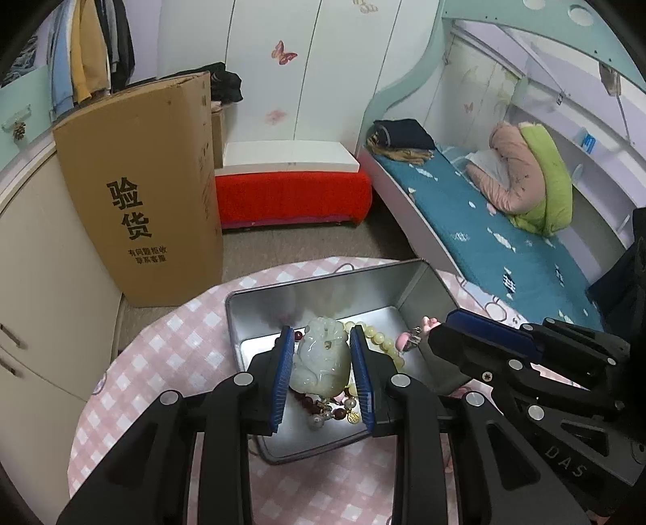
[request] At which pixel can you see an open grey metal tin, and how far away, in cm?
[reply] (x=323, y=291), 16.5 cm
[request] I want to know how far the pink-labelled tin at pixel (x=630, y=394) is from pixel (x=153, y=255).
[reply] This image doesn't seem to have a pink-labelled tin in it.
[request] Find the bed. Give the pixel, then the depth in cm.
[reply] (x=485, y=230), 91.4 cm
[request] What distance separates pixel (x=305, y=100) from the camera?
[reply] 108.8 cm
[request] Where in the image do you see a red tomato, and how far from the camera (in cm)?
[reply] No red tomato in view, so I can't say.
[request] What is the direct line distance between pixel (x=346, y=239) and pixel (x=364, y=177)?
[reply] 35.8 cm
